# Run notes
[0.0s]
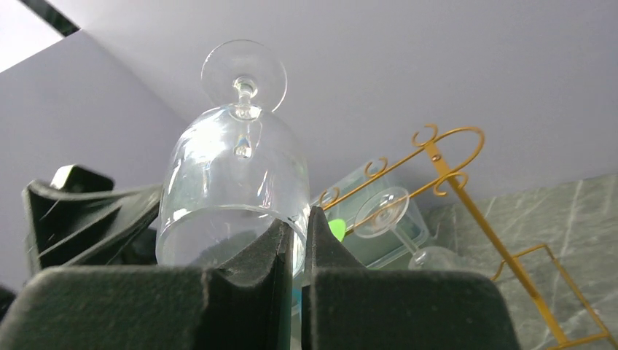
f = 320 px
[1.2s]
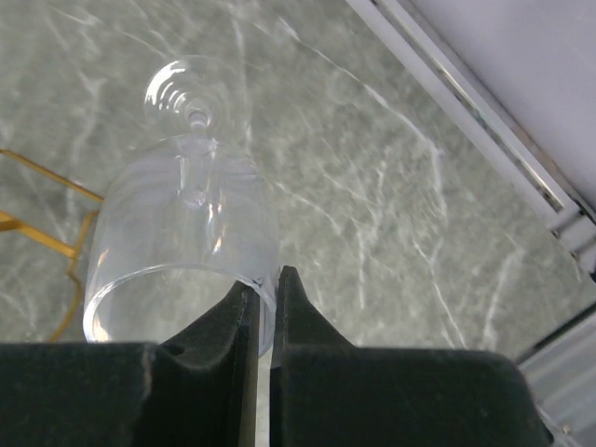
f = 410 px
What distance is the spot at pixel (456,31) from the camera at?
383 mm

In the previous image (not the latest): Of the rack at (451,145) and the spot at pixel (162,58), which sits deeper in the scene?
The spot at pixel (162,58)

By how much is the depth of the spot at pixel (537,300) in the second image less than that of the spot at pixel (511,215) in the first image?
215 mm

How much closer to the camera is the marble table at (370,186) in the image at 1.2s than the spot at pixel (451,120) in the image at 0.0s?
200 mm

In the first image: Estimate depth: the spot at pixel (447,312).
31 mm

